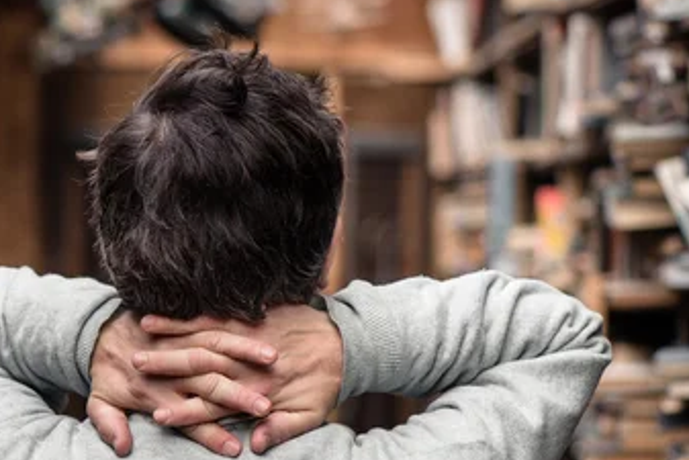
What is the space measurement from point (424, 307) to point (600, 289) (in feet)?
6.59

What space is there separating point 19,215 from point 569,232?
312 cm

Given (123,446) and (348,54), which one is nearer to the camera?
(123,446)

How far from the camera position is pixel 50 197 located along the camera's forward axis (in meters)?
6.21

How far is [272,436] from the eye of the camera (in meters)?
1.11

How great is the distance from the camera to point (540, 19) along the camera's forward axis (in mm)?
4172

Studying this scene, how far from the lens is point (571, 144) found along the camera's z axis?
3703 millimetres

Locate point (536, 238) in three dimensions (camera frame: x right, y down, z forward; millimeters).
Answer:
(532, 23, 4090)

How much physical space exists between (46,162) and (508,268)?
2.52m

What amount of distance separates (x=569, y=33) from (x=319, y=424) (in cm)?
278

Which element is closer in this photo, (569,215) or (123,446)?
(123,446)

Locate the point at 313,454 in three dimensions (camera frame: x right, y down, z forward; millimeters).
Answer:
(-23, 170, 1109)

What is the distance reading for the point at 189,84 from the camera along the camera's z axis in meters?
1.13

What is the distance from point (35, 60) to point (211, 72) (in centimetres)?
508

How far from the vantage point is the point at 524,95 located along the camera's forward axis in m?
4.68

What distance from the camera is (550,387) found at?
117 cm

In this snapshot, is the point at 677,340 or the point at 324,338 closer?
the point at 324,338

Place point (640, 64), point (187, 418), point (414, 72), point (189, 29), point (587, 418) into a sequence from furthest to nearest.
point (414, 72) > point (189, 29) > point (587, 418) > point (640, 64) > point (187, 418)

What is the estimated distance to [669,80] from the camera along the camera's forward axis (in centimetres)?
277

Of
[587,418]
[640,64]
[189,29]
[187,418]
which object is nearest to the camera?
[187,418]

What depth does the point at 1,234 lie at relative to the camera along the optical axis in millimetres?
6134

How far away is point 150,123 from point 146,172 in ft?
0.13

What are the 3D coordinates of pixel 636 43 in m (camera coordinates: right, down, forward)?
(0.59, -0.38, 2.99)
